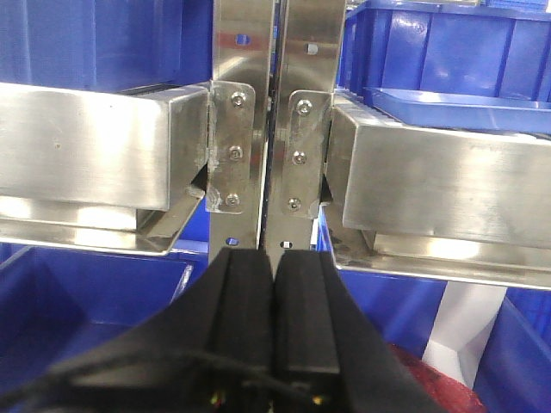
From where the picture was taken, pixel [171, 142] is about 24 cm away.
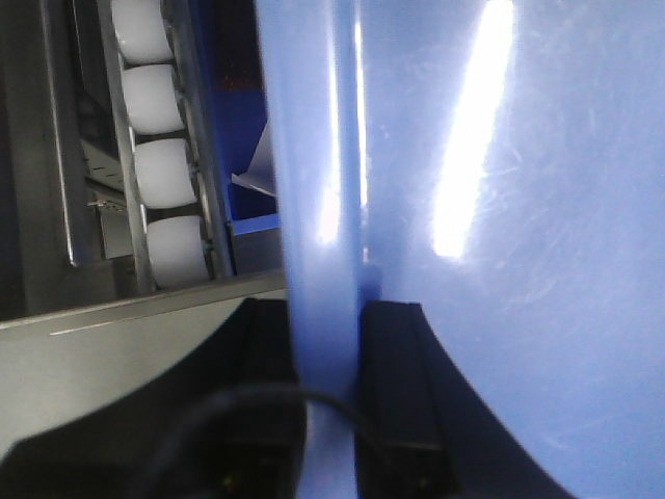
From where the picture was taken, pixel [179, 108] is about 25 cm away.
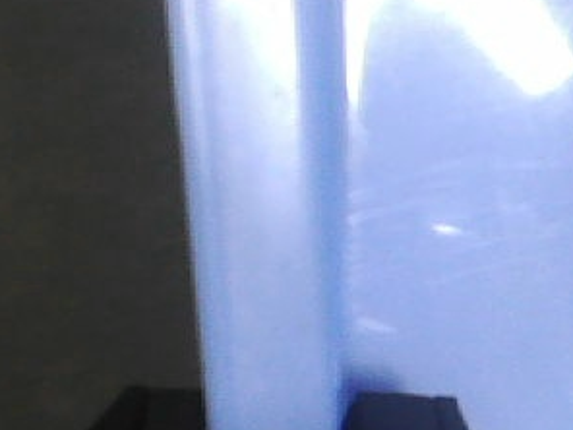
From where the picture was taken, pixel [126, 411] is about 10 cm away.
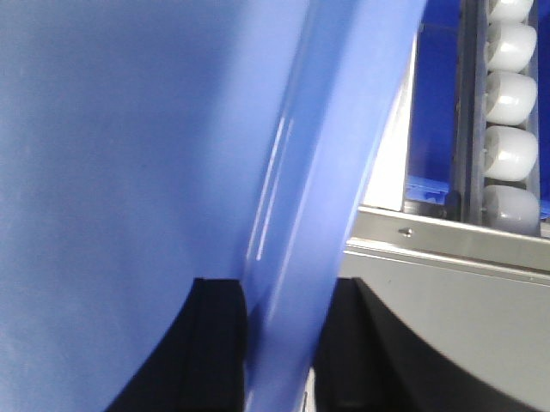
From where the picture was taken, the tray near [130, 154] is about 18 cm away.
